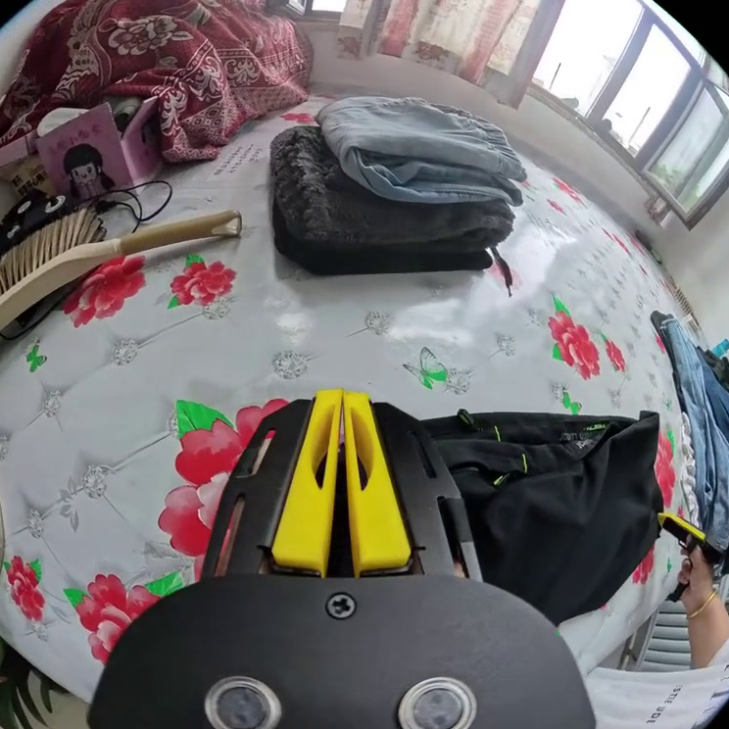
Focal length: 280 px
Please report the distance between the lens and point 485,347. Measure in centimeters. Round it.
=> around 36 cm
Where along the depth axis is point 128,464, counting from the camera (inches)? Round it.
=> around 8 in
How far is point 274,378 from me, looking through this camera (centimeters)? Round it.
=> around 27 cm
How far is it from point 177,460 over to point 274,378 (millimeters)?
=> around 124 mm
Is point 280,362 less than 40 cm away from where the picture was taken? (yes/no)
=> yes
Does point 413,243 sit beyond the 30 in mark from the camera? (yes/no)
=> no
